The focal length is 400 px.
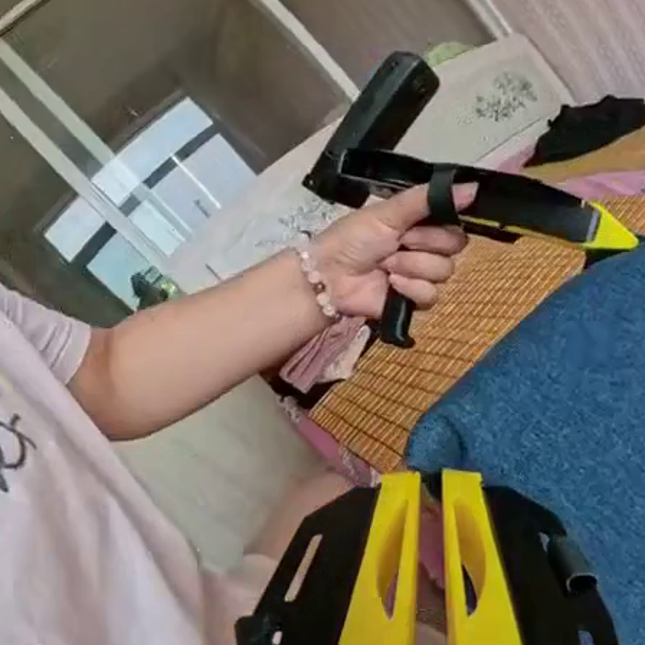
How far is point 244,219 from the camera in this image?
1.379 metres

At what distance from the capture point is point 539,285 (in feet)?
2.189

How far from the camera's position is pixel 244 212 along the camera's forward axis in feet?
4.523

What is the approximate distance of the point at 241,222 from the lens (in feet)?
4.517

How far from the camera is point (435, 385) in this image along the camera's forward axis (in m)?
0.678

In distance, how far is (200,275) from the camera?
1353 millimetres

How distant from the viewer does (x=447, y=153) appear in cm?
148.7
